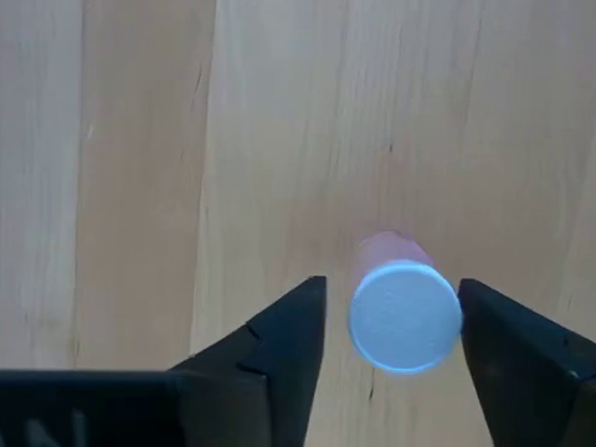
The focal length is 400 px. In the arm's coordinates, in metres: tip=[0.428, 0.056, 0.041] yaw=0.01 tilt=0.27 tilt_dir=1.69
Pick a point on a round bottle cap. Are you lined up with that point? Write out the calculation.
Round bottle cap: pixel (405, 316)
Going straight down, the gripper lands at: (394, 297)
Error right in the image ≈ 0.002 m
Error up in the image ≈ -0.001 m
Image right, in the arm's axes = (cos(yaw), sin(yaw)) = (cos(0.01), sin(0.01)) = (1.000, 0.010)
Image up, in the arm's axes = (-sin(yaw), cos(yaw)) = (-0.010, 1.000)
Move = error right × image right + error up × image up = 0.002 × (1.000, 0.010) + (-0.001) × (-0.010, 1.000) = (0.002, -0.001) m
Target = tip + move = (0.428, 0.056) + (0.002, -0.001) = (0.430, 0.055) m
Distance to move = √(0.002² + (-0.001)²) = 0.002 m
Lined up (within 0.02 m)? 0.002 < 0.02, so yes
